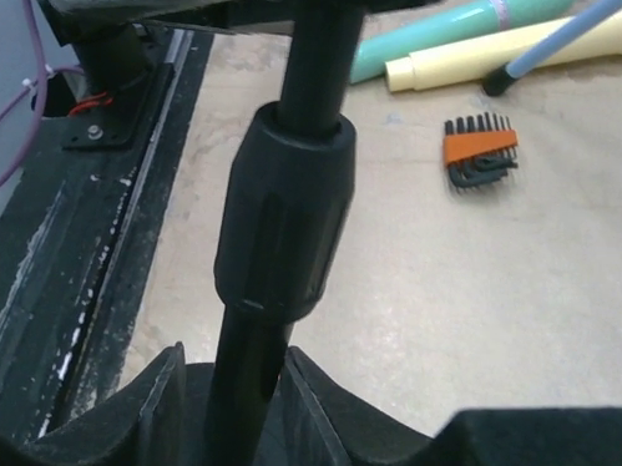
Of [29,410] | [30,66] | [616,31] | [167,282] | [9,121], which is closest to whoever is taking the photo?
[29,410]

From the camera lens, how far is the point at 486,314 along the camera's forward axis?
343mm

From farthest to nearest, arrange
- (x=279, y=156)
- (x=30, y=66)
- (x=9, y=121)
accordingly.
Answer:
(x=30, y=66) > (x=9, y=121) > (x=279, y=156)

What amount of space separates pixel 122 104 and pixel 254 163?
0.449 metres

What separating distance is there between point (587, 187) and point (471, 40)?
155mm

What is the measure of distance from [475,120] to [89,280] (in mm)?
319

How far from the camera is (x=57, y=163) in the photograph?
46.7 cm

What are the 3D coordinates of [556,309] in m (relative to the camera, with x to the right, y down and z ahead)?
(0.143, 0.045, 0.340)

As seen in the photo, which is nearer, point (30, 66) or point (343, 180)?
point (343, 180)

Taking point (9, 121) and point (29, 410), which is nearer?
point (29, 410)

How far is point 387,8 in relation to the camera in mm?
87

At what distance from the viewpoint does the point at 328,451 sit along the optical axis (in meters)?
0.082

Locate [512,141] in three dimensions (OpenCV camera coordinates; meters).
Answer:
(0.141, -0.065, 0.402)

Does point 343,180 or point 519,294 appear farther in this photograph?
point 519,294

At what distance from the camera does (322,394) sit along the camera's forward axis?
4.07 inches

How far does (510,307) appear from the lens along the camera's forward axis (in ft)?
1.130

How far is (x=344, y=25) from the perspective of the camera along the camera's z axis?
3.54 inches

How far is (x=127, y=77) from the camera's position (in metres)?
0.510

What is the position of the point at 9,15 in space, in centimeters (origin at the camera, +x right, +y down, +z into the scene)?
(-39.8, -28.8, 66.3)

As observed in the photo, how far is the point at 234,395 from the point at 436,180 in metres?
0.310

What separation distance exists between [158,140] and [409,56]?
23.0cm

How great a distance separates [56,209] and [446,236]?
30.9cm

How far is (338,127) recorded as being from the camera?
104 mm
